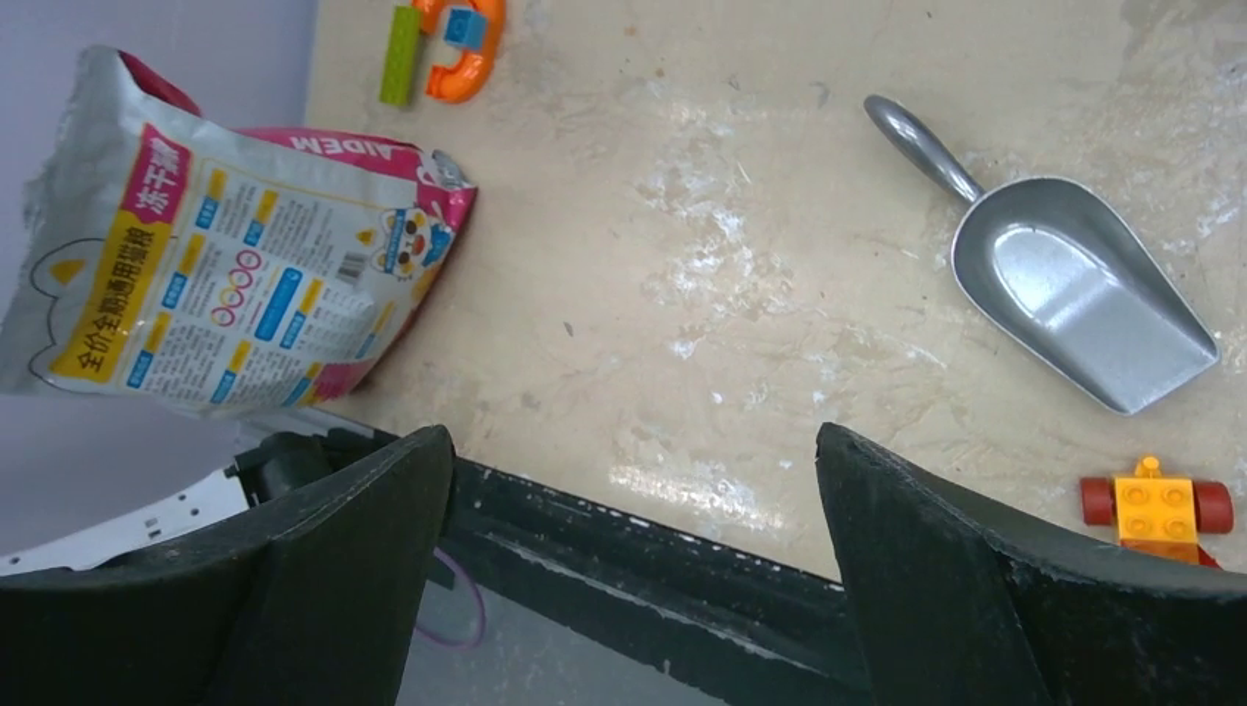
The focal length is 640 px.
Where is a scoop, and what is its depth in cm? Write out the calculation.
Location: (1058, 275)
Opposite edges: (885, 99), (1175, 389)
Size in pixels = √((1175 − 885)² + (389 − 99)²) = 410 px
Physical size ≈ 22.0 cm
Distance = focal length × physical size / size in pixels = 640 × 22.0 / 410 = 34.3 cm
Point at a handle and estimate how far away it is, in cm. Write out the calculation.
Location: (902, 128)
Opposite edges: (868, 97), (977, 198)
Size in pixels = √((977 − 868)² + (198 − 97)²) = 149 px
Physical size ≈ 8.9 cm
Distance = focal length × physical size / size in pixels = 640 × 8.9 / 149 = 38.2 cm
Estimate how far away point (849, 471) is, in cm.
12.6
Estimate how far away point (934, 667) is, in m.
0.090
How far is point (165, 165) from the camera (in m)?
0.425
